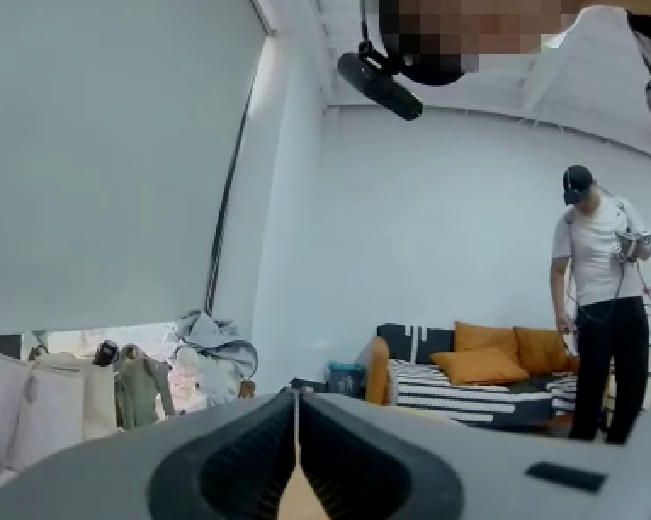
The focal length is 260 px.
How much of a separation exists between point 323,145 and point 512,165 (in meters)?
1.82

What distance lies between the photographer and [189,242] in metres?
1.04

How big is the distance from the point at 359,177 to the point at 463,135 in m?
1.12

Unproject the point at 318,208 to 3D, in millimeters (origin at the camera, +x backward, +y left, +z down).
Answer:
(-2281, 57, -467)

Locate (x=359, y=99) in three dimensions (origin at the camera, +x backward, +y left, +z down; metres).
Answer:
(-2.320, -0.368, -1.586)

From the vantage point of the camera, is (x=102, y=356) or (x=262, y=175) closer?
(x=102, y=356)

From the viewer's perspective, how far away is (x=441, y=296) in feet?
6.75

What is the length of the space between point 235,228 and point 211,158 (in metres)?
0.37

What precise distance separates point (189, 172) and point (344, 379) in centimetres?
170.9

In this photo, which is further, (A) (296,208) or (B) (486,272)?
(B) (486,272)

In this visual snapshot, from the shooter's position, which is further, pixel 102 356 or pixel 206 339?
pixel 206 339

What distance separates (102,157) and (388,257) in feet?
6.57

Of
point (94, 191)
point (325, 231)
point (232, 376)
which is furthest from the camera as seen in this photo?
point (325, 231)

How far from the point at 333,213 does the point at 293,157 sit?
0.79m

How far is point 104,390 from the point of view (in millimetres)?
400

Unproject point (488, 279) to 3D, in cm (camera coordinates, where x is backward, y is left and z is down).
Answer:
(-202.8, -138.5, 15.9)

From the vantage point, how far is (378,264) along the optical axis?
2.15 metres

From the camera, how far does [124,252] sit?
0.70m

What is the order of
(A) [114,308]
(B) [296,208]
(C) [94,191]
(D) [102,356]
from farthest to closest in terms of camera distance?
(B) [296,208]
(A) [114,308]
(C) [94,191]
(D) [102,356]

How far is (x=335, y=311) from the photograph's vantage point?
212.4cm

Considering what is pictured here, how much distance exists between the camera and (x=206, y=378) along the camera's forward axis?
85.2cm

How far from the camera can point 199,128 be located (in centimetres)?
99.7

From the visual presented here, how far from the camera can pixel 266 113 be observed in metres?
1.36
